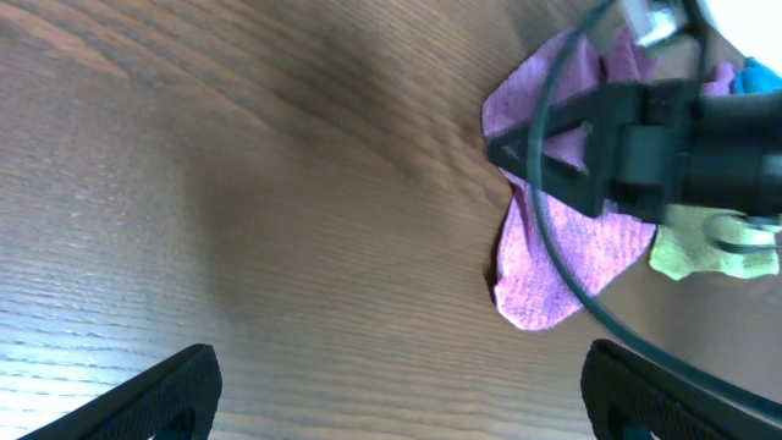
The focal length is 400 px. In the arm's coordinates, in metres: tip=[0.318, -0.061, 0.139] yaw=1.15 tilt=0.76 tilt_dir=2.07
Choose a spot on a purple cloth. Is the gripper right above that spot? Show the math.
Purple cloth: pixel (604, 242)
Going straight down, the gripper lands at: (260, 307)
Offset right in the picture ≈ 0.274 m
Offset up in the picture ≈ 0.046 m
Picture right, in the arm's axes = (cos(yaw), sin(yaw)) = (cos(1.15), sin(1.15)) = (0.408, 0.913)
Picture up, in the arm's axes = (-sin(yaw), cos(yaw)) = (-0.913, 0.408)
Move = offset right * picture right + offset up * picture up = 0.274 * (0.408, 0.913) + 0.046 * (-0.913, 0.408) = (0.070, 0.269) m
New position = tip + move = (0.318, -0.061) + (0.070, 0.269) = (0.388, 0.208) m
Distance to move = sqrt(0.070^2 + 0.269^2) = 0.278 m
Lined up (within 0.02 m)? 0.278 >= 0.02, so no
